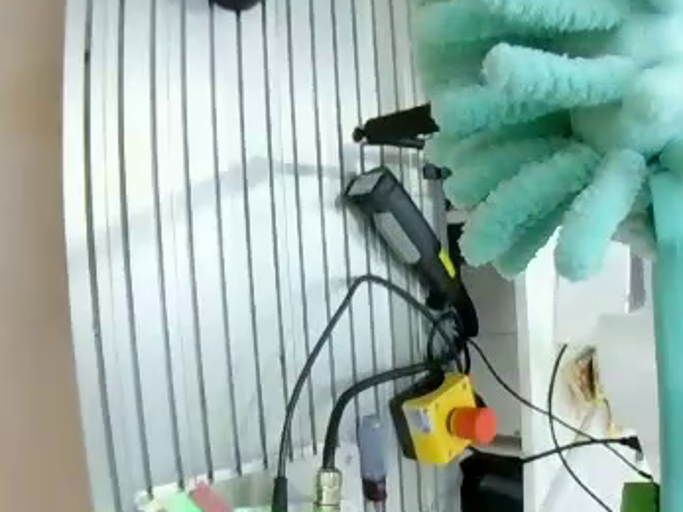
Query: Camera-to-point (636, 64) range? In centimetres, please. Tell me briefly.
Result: 12.0cm.
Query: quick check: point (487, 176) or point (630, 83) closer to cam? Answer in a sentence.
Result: Pretty sure it's point (630, 83).
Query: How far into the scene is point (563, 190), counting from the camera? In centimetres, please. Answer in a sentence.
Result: The depth is 13.2cm.
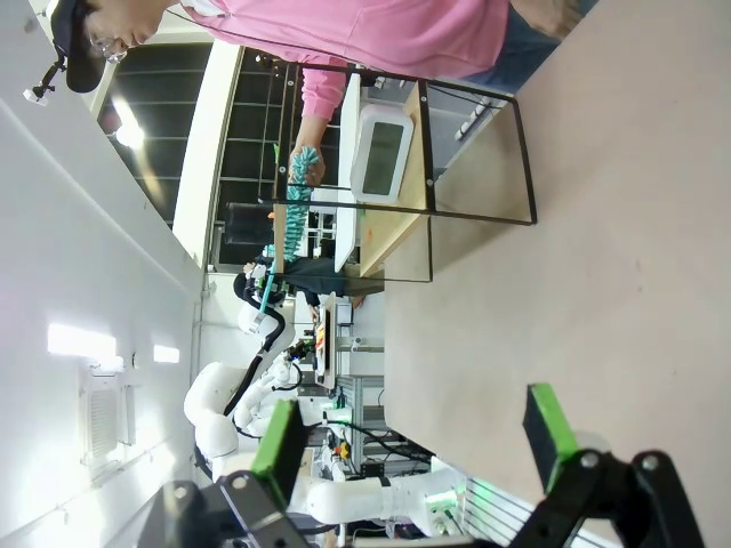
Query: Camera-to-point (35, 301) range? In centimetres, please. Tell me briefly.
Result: 187.6cm.
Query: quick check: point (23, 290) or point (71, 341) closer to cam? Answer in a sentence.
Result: Pretty sure it's point (23, 290).
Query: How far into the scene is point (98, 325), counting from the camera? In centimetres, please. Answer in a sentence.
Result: The depth is 269.0cm.
